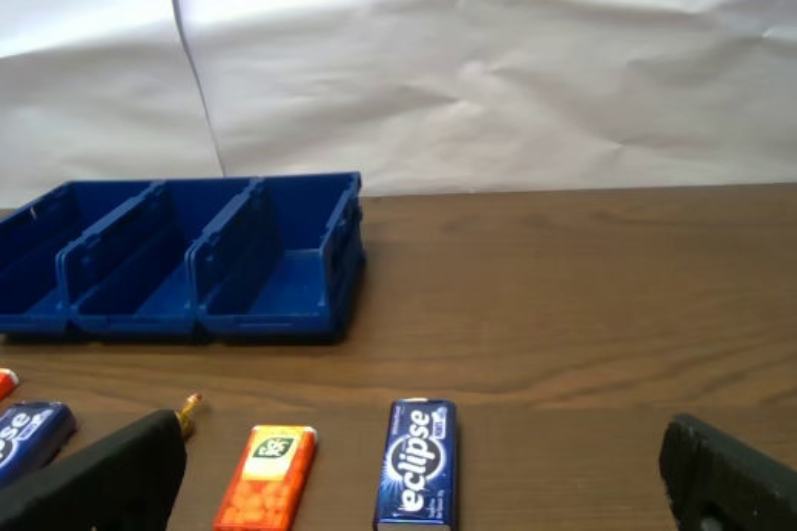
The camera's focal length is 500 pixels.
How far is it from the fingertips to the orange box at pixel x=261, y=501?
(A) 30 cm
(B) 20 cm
B

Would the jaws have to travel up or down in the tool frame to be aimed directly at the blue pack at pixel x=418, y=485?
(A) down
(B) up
A

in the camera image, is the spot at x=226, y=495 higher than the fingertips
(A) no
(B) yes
A

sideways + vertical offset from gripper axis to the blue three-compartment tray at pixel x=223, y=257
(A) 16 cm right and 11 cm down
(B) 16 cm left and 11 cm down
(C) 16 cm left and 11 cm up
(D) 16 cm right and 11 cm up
B

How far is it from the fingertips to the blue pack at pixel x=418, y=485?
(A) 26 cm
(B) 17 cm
B

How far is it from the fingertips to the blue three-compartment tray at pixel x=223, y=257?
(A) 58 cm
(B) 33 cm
B

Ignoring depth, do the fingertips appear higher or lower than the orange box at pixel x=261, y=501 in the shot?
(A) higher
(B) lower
A

